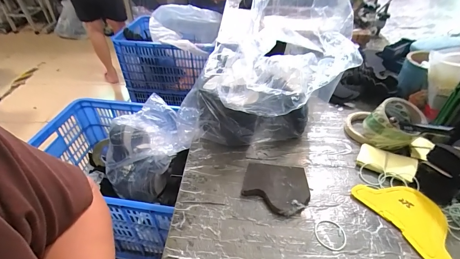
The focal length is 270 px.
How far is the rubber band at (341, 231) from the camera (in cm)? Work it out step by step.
Endpoints: (314, 235), (346, 235)
True span ~ 4.7 cm
Span in the image = 346 - 314 = 32 px
Depth = focal length * true span / span in the image = 270 * 4.7 / 32 = 39.7 cm
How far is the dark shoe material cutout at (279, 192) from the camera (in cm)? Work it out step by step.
Endpoints: (241, 190), (310, 190)
True span ~ 11.6 cm
Span in the image = 310 - 241 = 69 px
Depth = focal length * true span / span in the image = 270 * 11.6 / 69 = 45.4 cm
